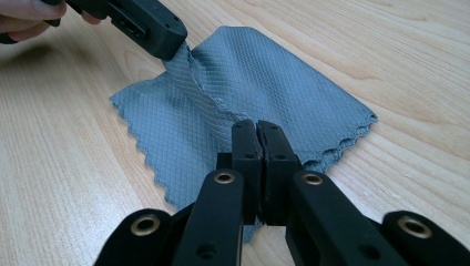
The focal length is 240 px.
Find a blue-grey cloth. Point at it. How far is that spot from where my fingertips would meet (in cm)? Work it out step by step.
Where the fingertips would meet: pixel (253, 146), depth ≈ 11.2 cm
Blue-grey cloth: pixel (231, 81), depth ≈ 14.8 cm
Ahead = object depth − fingertip depth = 14.8 − 11.2 = 3.6 cm
Right of the fingertips ≈ -1.1 cm
Down from the fingertips ≈ -3.8 cm
Straight-line distance = √(ahead² + right² + down²) = √(3.6² + (-1.1)² + (-3.8)²) = 5.3 cm
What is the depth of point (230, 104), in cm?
13.6
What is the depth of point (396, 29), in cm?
20.5
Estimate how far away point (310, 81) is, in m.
0.152
